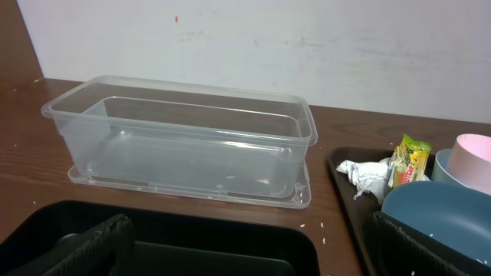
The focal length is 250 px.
Prompt: Would moving the gripper left in the camera's view bring it closer to the pink cup?
Response: No.

Prompt: Should an alarm that triggers when the pink cup is left of the gripper in the camera view stay silent?
Response: Yes.

